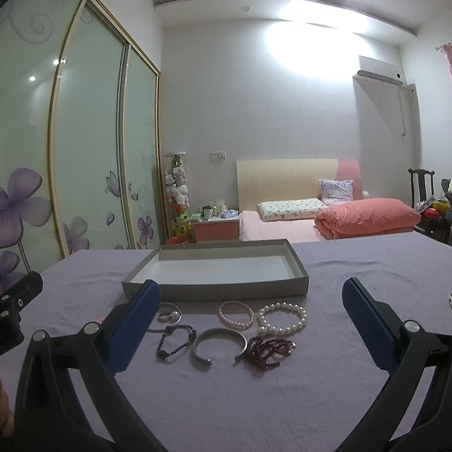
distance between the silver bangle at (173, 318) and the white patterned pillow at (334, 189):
88.6 inches.
